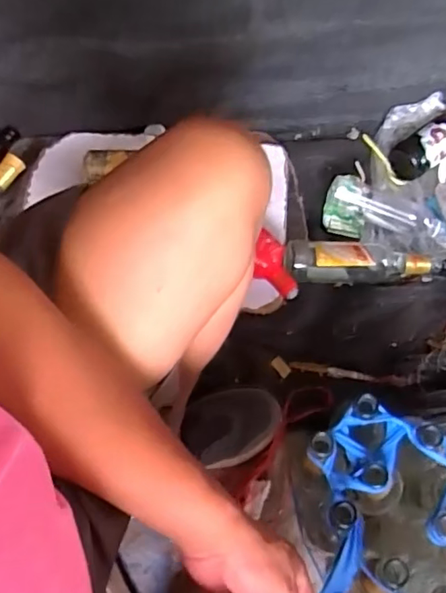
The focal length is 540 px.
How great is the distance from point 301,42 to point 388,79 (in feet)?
0.584

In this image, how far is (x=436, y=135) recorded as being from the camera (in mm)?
957

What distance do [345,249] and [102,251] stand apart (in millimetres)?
551

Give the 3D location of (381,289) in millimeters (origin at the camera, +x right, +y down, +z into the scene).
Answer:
(269, -12, 909)

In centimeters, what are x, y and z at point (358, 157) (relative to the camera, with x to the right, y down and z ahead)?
(25.3, -25.8, 100.6)

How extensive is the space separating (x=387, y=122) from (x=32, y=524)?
96.9 cm

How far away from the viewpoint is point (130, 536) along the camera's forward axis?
0.746 metres

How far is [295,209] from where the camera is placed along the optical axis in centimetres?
97.9

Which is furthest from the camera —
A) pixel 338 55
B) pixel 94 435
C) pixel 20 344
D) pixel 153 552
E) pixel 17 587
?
pixel 338 55

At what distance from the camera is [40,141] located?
3.377 feet

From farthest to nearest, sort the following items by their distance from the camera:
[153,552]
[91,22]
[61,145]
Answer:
[61,145] → [91,22] → [153,552]

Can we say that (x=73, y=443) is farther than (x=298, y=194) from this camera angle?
No

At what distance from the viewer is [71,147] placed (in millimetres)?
1009

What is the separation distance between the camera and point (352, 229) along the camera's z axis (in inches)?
37.53

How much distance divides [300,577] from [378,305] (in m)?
0.536

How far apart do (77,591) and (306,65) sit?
867mm

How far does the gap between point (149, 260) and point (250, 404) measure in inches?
17.30

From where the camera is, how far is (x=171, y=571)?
0.727 meters

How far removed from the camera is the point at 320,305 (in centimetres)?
89.8

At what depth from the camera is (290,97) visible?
39.04 inches

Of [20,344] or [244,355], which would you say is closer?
[20,344]

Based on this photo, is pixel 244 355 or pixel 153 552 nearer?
pixel 153 552

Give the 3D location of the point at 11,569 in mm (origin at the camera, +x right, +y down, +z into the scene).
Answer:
(-99, 128, 252)
